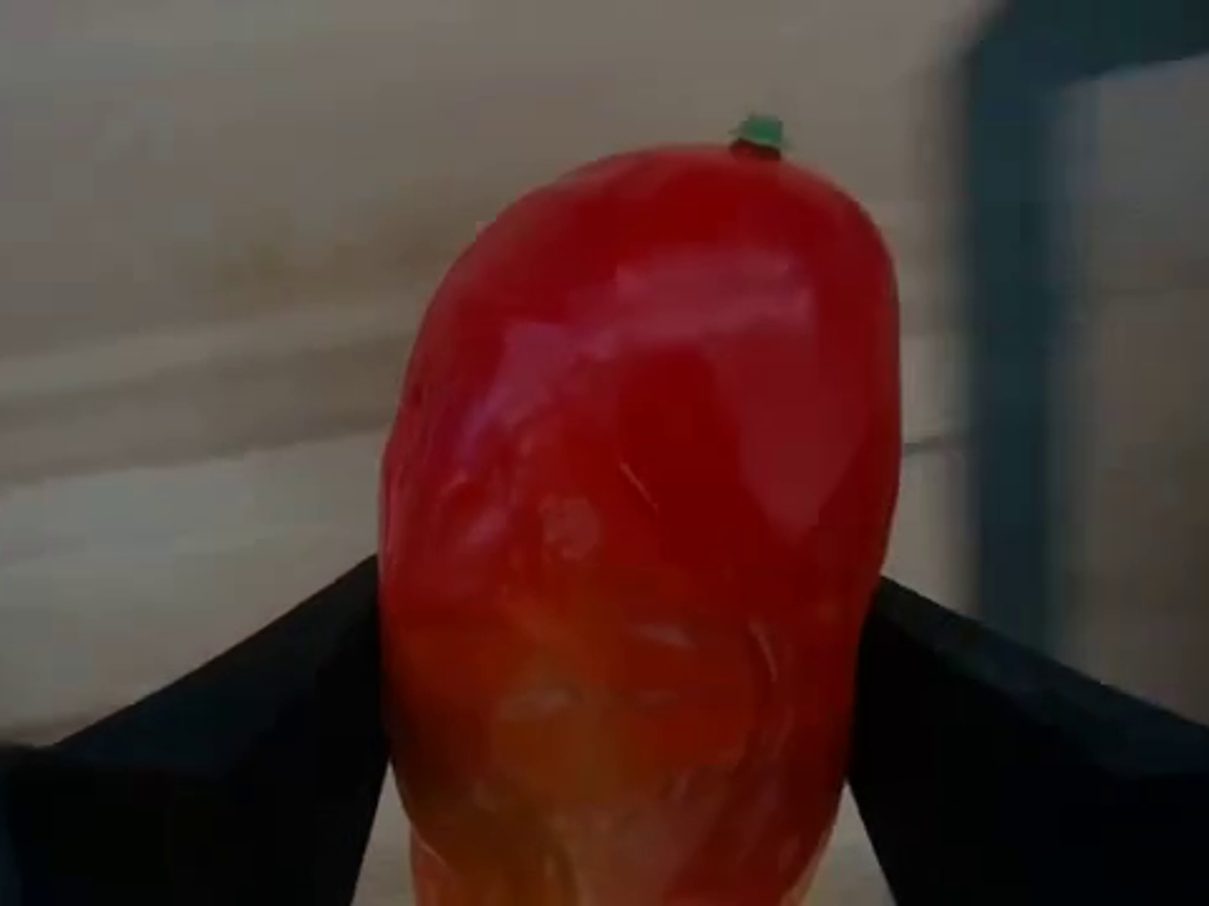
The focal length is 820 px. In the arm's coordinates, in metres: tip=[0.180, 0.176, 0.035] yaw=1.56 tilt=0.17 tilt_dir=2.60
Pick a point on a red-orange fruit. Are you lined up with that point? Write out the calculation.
Red-orange fruit: at (641, 504)
Spot straight below the gripper: (617, 603)
Offset right in the image ≈ -0.004 m
Offset up in the image ≈ 0.023 m
Image right, in the arm's axes = (cos(yaw), sin(yaw)) = (cos(1.56), sin(1.56)) = (0.011, 1.000)
Image up, in the arm's axes = (-sin(yaw), cos(yaw)) = (-1.000, 0.011)
Move = offset right * image right + offset up * image up = -0.004 * (0.011, 1.000) + 0.023 * (-1.000, 0.011) = (-0.023, -0.004) m
New position = tip + move = (0.180, 0.176) + (-0.023, -0.004) = (0.157, 0.172) m
Distance to move = sqrt((-0.023)^2 + (-0.004)^2) = 0.023 m
Lined up (within 0.02 m)? 0.023 >= 0.02, so no
